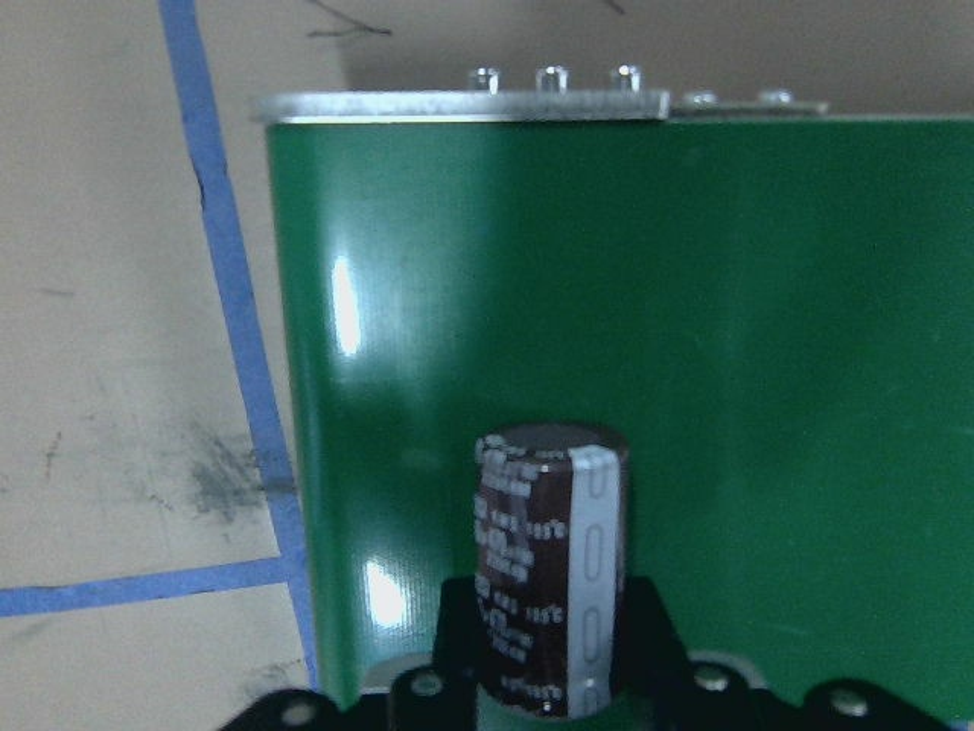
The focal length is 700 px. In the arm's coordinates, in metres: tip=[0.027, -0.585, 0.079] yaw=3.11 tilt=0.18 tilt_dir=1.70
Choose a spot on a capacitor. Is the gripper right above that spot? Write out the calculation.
Capacitor: at (548, 571)
Going straight down, the gripper lands at: (545, 620)
Offset right in the picture ≈ -0.002 m
Offset up in the picture ≈ 0.027 m
Picture right, in the arm's axes = (cos(yaw), sin(yaw)) = (cos(3.11), sin(3.11)) = (-1.000, 0.032)
Picture up, in the arm's axes = (-sin(yaw), cos(yaw)) = (-0.032, -1.000)
Move = offset right * picture right + offset up * picture up = -0.002 * (-1.000, 0.032) + 0.027 * (-0.032, -1.000) = (0.001, -0.027) m
New position = tip + move = (0.027, -0.585) + (0.001, -0.027) = (0.028, -0.612) m
Length of the move = sqrt(0.001^2 + (-0.027)^2) = 0.027 m
Lined up (within 0.02 m)? 0.027 >= 0.02, so no
